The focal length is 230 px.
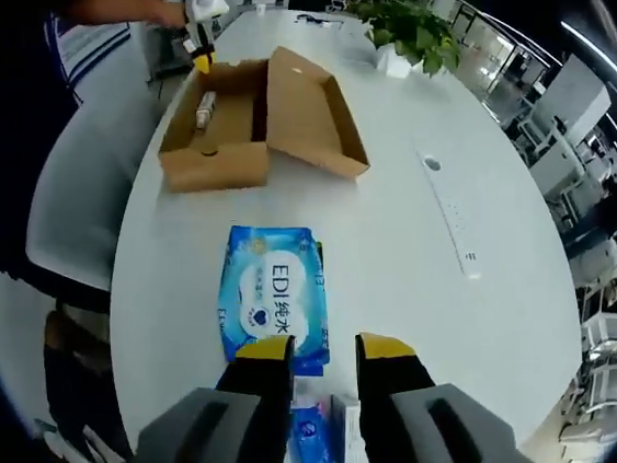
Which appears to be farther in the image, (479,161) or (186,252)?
(479,161)

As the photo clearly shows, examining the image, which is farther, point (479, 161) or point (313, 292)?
point (479, 161)

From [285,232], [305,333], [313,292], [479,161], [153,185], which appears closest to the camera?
[305,333]

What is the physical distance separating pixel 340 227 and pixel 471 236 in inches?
10.61

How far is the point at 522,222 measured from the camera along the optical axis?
417mm

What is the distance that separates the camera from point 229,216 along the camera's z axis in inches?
12.66

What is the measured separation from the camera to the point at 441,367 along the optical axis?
9.97 inches

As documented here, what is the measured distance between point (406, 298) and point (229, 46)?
964 mm

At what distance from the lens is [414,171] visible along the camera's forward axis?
41.6 cm

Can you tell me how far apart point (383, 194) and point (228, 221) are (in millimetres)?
253

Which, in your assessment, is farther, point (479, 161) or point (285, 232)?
point (479, 161)

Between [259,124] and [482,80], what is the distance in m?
5.504

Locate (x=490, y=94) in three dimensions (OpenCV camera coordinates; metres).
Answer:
(3.556, -2.789, 2.898)

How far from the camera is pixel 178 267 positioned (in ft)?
0.911

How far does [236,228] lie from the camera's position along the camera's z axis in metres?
0.272

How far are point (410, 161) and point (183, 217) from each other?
43.1 cm

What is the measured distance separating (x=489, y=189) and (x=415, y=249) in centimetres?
32.9

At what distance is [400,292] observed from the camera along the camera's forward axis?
0.301 metres

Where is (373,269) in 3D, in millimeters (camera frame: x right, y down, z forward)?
(91, 54, 313)

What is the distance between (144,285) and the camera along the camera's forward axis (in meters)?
0.258

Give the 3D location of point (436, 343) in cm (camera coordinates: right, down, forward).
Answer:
(18.5, 16.4, 27.1)

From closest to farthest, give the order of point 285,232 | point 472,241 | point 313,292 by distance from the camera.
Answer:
point 313,292 → point 285,232 → point 472,241

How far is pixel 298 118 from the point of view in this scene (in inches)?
13.69
